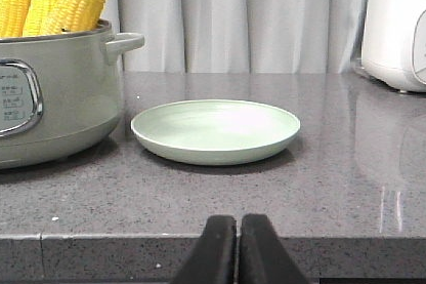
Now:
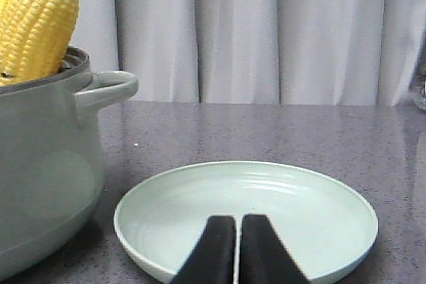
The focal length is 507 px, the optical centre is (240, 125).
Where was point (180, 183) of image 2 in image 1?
[173, 112]
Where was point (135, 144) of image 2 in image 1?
[137, 97]
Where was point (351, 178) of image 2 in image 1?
[295, 115]
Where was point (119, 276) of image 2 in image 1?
[136, 158]
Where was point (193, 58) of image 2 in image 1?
[180, 37]
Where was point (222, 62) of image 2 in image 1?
[203, 39]
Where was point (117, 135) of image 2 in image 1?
[123, 93]
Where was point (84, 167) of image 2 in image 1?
[111, 92]
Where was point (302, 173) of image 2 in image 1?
[257, 106]
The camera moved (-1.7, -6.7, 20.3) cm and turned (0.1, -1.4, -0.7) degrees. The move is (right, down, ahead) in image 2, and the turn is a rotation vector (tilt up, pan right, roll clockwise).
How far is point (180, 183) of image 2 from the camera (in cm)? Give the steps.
In image 1: (173, 112)
Lens distortion: small
With the camera's turn undone = (173, 112) rotated by (-0.1, 1.4, 0.7) degrees = (186, 112)
Shift in y = 112 - 183 = -71 px
Pixels from centre = 112 - 125 = -13 px
Depth = (focal length × move down - pixels from centre × move ahead) / shift = (507 × (-6.7) - (-13) × 20.3) / (-71) = (-3396.9 - (-263.9)) / (-71) = -3133 / (-71) = 44.1 cm
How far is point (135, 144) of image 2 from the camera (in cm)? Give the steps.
In image 1: (137, 97)
Lens distortion: small
With the camera's turn undone = (137, 97) rotated by (-0.1, 1.4, 0.7) degrees = (150, 97)
Shift in y = 97 - 144 = -47 px
Pixels from centre = 97 - 125 = -28 px
Depth = (focal length × move down - pixels from centre × move ahead) / shift = (507 × (-6.7) - (-28) × 20.3) / (-47) = (-3396.9 - (-568.4)) / (-47) = -2828.5 / (-47) = 60.2 cm
